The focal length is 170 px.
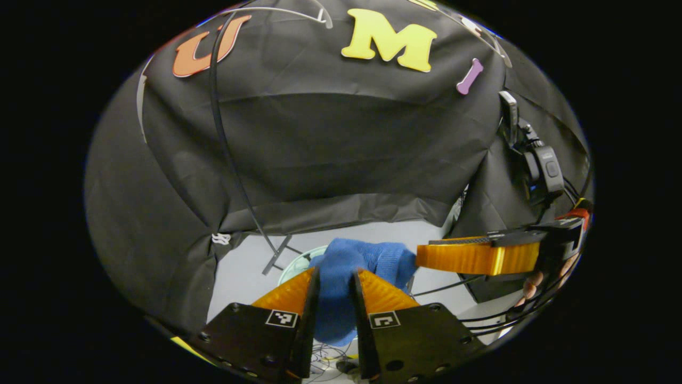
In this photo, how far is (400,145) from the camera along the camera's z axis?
653mm

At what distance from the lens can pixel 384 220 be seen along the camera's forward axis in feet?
3.531

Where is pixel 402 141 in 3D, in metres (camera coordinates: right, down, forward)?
(0.255, -0.257, 0.636)

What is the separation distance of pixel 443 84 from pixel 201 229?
144.7cm

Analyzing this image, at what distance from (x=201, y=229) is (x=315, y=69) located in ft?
3.458

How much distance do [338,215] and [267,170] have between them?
0.512 m

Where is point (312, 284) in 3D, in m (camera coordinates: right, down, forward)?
(-0.021, 0.075, 0.112)

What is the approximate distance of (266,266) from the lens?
83.9 cm

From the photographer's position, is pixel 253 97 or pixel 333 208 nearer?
pixel 253 97

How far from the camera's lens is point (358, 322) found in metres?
0.067

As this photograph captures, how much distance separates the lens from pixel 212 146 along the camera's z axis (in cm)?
49.4

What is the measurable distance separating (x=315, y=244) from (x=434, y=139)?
923mm

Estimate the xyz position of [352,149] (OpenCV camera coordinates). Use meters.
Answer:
(0.048, -0.206, 0.633)

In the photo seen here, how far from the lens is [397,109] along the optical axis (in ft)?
1.668

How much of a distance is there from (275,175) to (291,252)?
22.19 inches

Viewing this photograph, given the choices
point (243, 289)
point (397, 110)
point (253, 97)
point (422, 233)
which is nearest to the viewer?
point (253, 97)

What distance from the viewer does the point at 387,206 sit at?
3.272ft

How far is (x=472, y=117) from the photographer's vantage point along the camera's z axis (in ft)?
1.699

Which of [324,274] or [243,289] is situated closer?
[324,274]

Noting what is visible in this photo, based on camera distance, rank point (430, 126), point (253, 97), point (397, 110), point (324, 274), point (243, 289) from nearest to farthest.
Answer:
point (324, 274), point (253, 97), point (397, 110), point (430, 126), point (243, 289)

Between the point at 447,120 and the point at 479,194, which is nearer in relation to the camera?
the point at 447,120

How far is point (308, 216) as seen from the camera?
38.89 inches

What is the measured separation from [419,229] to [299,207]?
2.615ft
